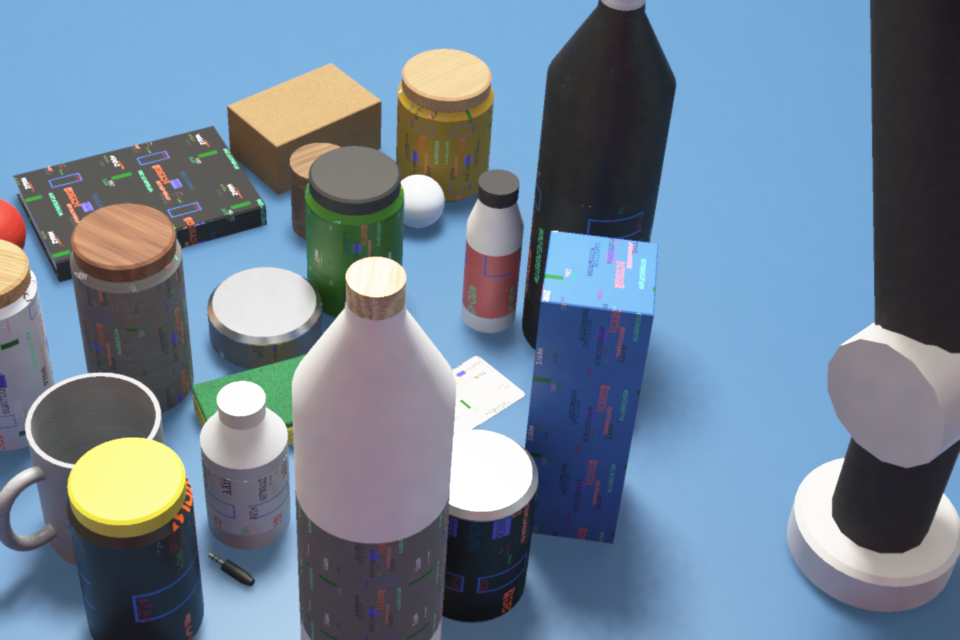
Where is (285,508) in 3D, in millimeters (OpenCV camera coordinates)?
(-129, 125, 1049)

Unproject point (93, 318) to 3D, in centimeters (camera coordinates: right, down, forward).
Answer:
(-26.1, -0.1, 106.5)

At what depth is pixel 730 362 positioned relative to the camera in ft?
3.96

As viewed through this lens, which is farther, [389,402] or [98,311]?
[98,311]

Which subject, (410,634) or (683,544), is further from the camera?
(683,544)

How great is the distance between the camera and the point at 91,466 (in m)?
0.92

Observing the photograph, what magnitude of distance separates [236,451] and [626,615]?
0.27 metres

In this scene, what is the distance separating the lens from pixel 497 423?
1.15 meters

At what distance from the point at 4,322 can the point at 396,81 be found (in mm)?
543

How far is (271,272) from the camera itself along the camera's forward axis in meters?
1.20

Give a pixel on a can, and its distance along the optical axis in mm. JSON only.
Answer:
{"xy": [488, 526], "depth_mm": 947}

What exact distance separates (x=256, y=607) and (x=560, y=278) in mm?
294

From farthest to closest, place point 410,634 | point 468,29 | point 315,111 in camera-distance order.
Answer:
1. point 468,29
2. point 315,111
3. point 410,634

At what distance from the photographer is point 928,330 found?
0.91 metres

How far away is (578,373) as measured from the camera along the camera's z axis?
96.6cm

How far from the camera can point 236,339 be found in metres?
1.15

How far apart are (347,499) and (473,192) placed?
1.750 ft

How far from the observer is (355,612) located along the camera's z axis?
35.71 inches

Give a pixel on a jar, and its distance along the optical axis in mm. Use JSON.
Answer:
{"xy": [445, 120], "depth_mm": 1267}
